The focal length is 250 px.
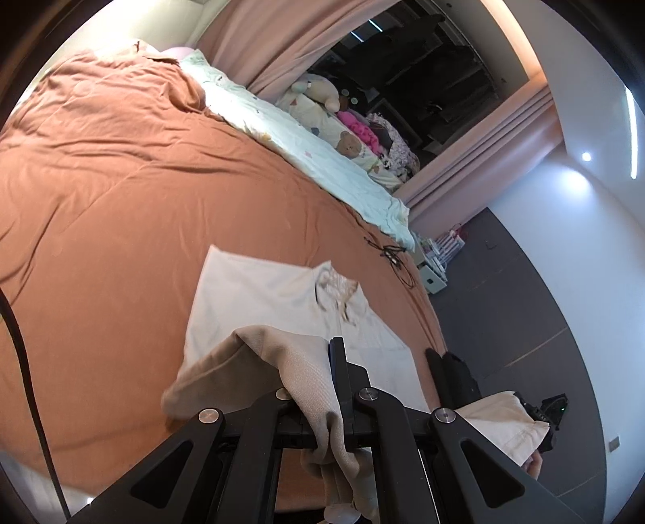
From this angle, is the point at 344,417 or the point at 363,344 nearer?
the point at 344,417

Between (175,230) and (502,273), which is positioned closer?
(175,230)

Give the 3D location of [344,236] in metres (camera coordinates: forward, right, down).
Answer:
(0.866, 0.073, -0.144)

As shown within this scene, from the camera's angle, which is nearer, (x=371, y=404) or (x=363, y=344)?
(x=371, y=404)

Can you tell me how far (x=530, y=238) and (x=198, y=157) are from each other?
2.200m

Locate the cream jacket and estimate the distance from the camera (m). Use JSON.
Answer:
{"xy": [258, 298], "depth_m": 0.435}

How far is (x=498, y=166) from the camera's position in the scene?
4.951ft

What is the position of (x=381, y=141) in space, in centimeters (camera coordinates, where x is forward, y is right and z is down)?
(164.7, 44.8, -103.6)

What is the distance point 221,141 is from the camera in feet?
2.190

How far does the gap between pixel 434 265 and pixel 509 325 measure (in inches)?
30.53

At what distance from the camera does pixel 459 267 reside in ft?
6.268

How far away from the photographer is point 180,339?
0.292 metres

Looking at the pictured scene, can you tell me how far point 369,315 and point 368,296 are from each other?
8.8 cm

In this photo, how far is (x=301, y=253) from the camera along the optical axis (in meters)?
0.633

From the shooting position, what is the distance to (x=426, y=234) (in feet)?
6.499

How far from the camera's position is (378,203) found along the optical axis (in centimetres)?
128.5

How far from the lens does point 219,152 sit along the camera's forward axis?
61.4cm

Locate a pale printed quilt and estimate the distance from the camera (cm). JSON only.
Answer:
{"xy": [306, 149], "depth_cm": 103.6}

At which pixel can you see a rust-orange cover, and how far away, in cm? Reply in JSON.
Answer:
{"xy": [121, 210], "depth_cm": 31.0}

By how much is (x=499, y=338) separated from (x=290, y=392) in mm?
1905
